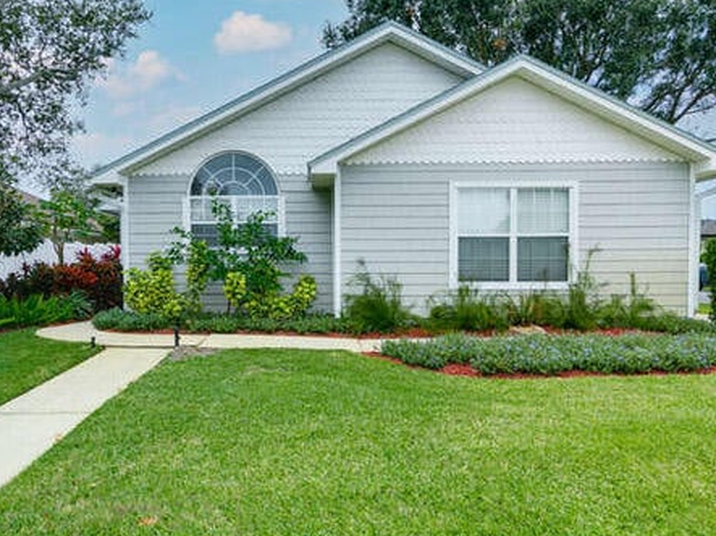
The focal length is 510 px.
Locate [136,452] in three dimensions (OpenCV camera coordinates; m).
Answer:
(-1.59, 1.33, 3.79)

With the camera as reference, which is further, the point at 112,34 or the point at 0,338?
the point at 112,34

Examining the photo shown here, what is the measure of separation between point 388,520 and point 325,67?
900 centimetres

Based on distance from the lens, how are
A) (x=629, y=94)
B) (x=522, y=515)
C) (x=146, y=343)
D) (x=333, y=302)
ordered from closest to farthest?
(x=522, y=515)
(x=146, y=343)
(x=333, y=302)
(x=629, y=94)

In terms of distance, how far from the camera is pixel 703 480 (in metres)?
3.22

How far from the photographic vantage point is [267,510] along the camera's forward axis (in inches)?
116

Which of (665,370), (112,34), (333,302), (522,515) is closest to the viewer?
(522,515)

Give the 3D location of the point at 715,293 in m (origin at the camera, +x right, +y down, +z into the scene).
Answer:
(5.97, 0.42, 8.25)

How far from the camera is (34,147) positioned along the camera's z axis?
14.2 metres

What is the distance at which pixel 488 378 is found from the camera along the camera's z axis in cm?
596

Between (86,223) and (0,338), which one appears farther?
(86,223)

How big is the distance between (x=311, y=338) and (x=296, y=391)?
3.24m

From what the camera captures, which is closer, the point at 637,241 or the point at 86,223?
the point at 637,241

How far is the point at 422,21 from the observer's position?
54.8ft

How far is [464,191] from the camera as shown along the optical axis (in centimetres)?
886

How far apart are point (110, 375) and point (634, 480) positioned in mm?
5496

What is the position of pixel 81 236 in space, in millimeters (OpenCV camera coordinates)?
(-7122, -829, 13457)

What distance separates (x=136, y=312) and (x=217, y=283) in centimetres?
152

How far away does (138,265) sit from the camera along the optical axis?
10.2 m

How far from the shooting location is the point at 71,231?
1276 cm

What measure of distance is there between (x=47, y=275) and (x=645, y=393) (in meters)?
11.6

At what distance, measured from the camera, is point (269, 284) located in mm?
9369

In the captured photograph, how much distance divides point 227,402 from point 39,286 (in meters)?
8.77
